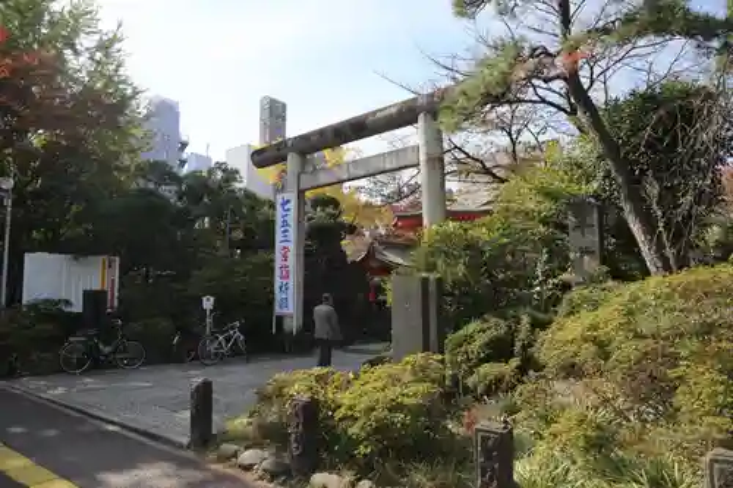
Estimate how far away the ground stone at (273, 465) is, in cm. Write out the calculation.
Edges: (257, 466), (288, 471)
True size ≈ 32.1 cm
Size in pixels = √((288 − 257)² + (471 − 466)²) = 31 px
Focal length ≈ 620 px
Distance from the camera = focal length × true size / size in pixels = 620 × 32.1 / 31 = 642.0 cm
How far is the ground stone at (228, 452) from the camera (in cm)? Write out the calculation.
Edges: (216, 451), (240, 451)
True size ≈ 25.6 cm
Size in pixels = 240 − 216 = 24 px
Distance from the camera = focal length × true size / size in pixels = 620 × 25.6 / 24 = 661.3 cm
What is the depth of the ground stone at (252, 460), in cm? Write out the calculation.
Edges: (239, 467), (264, 450)
True size ≈ 31.9 cm
Size in pixels = √((264 − 239)² + (467 − 450)²) = 30 px
Distance from the camera = focal length × true size / size in pixels = 620 × 31.9 / 30 = 659.3 cm
